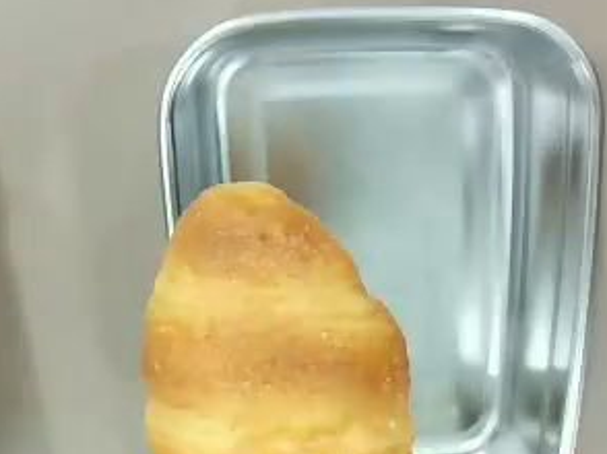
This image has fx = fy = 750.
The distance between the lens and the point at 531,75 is 23.6 cm.
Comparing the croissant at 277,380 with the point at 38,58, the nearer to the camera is the croissant at 277,380.
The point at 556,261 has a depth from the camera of 24.0 cm.
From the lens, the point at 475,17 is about 20.3 cm away.
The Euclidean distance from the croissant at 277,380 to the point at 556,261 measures 15.8 cm.
